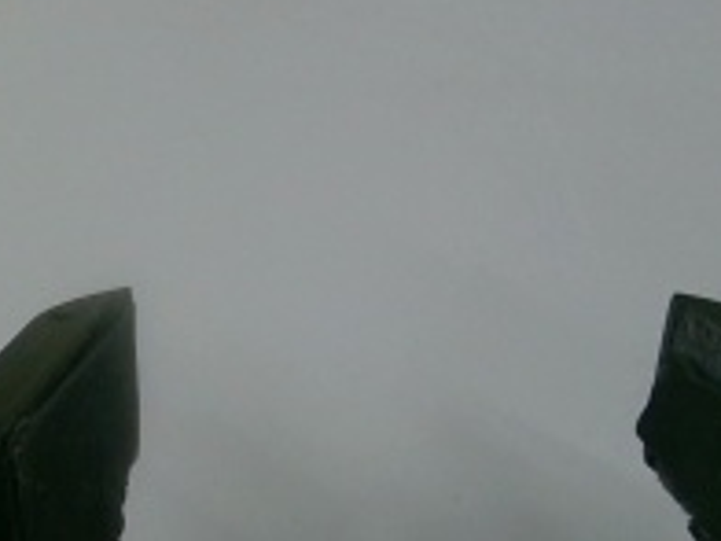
The surface at (97, 108) and the surface at (266, 520) are 172 mm apart.
Of the surface at (424, 196) and the surface at (310, 520), the camera is closer to the surface at (310, 520).
Measured from the camera, the surface at (266, 520) is 176 mm away.
The distance separating the surface at (354, 27) and the surface at (424, 196) is roughly 102 mm.
